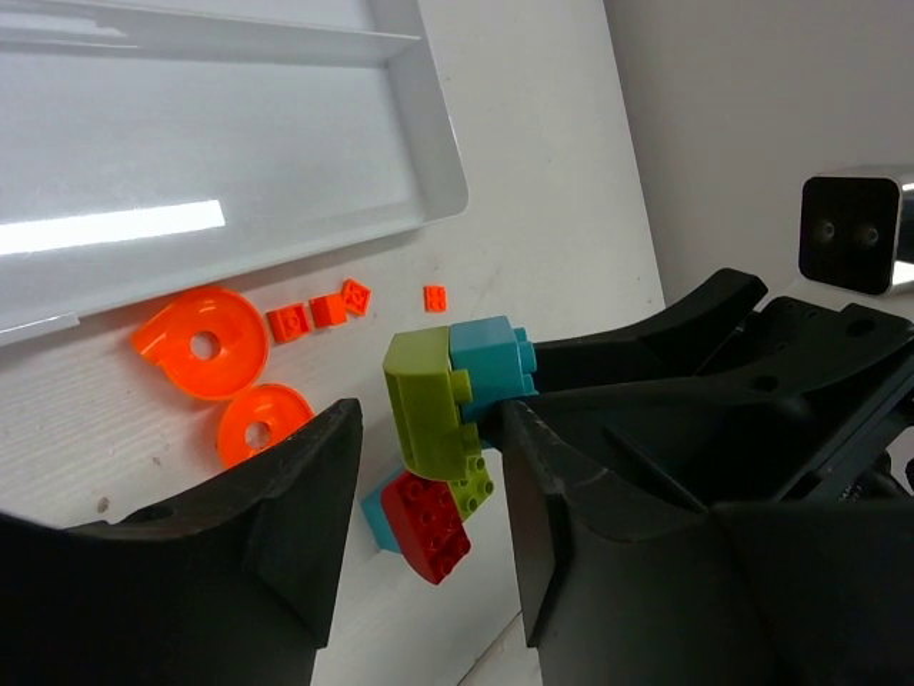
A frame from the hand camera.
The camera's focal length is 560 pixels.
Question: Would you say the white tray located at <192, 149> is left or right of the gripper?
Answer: My answer: left.

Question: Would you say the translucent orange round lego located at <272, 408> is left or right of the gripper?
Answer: My answer: left.

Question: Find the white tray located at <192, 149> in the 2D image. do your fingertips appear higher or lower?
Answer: In the 2D image, the fingertips appear lower than the white tray located at <192, 149>.

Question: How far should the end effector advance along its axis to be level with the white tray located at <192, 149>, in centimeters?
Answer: About 14 cm, forward only.

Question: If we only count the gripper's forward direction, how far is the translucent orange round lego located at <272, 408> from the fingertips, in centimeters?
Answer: About 6 cm along the axis.

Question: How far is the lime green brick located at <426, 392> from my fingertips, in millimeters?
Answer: 6 mm in a straight line.

